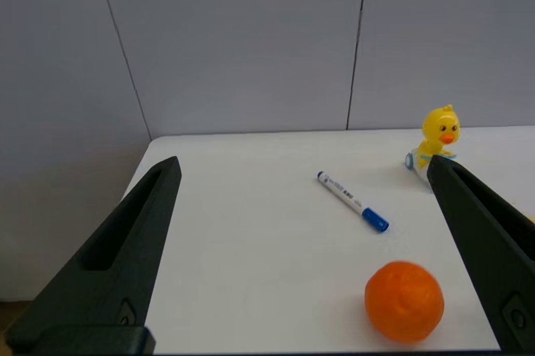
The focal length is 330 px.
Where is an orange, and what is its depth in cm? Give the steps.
Pixel: (405, 303)
Edge pixels: (378, 330), (429, 274)
Span in the image = sqrt((429 - 378)^2 + (330 - 274)^2) = 76 px
True span: about 7.5 cm
Depth = focal length * true span / span in the image = 330 * 7.5 / 76 = 32.6 cm
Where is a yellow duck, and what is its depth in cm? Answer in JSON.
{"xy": [441, 125], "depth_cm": 48.1}
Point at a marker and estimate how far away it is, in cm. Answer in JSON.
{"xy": [375, 220], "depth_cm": 46.0}
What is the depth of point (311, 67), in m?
0.594
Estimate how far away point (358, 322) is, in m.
0.361
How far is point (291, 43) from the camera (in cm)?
56.7
